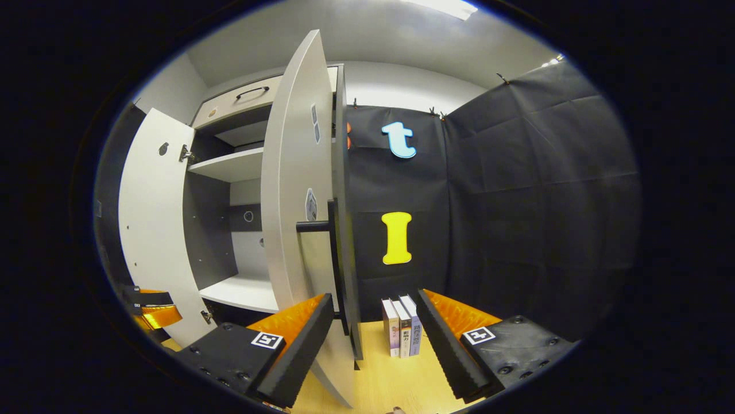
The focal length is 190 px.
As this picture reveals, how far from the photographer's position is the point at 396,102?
3.791ft

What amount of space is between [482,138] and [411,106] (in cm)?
66.1

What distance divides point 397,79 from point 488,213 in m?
1.41

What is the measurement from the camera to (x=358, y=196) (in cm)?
100.4

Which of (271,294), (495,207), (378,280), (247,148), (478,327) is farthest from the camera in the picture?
(378,280)

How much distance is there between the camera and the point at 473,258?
0.87 meters

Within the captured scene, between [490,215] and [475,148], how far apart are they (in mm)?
429

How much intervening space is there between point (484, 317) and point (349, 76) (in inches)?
67.41

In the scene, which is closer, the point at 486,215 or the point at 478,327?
the point at 478,327

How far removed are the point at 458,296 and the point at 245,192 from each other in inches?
50.71

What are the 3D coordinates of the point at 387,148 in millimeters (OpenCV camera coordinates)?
(112, -427, 1039)

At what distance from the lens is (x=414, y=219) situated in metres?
1.04

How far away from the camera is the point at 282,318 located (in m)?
0.09

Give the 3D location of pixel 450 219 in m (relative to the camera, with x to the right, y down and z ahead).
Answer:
(0.505, 0.054, 1.056)

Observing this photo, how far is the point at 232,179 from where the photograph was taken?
0.57 meters

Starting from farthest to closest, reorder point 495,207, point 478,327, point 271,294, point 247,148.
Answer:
point 495,207, point 247,148, point 271,294, point 478,327

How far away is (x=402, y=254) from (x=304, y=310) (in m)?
0.96

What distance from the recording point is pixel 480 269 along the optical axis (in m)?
0.81

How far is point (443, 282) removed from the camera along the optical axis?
3.411 feet

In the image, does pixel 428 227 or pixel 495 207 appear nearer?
pixel 495 207

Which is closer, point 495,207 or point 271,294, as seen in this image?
point 271,294

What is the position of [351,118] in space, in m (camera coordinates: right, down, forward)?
(-0.111, -0.670, 1.026)

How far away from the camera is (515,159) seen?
2.014 ft
